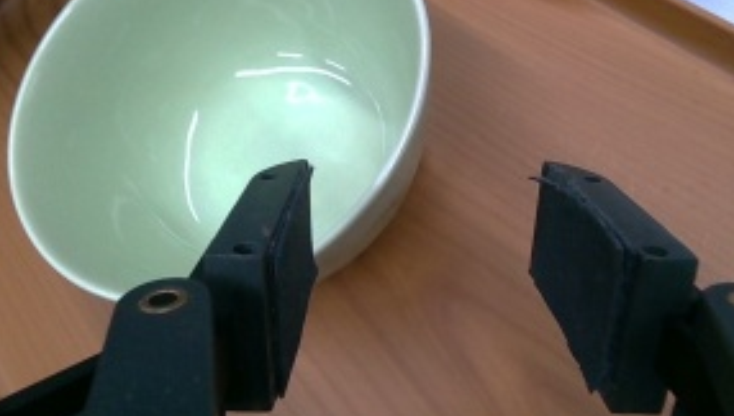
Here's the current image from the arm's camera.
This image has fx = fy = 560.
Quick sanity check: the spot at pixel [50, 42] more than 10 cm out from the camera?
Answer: yes
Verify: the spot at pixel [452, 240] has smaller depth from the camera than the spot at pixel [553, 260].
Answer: no
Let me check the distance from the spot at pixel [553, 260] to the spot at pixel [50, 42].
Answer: Best guess: 15.7 cm.
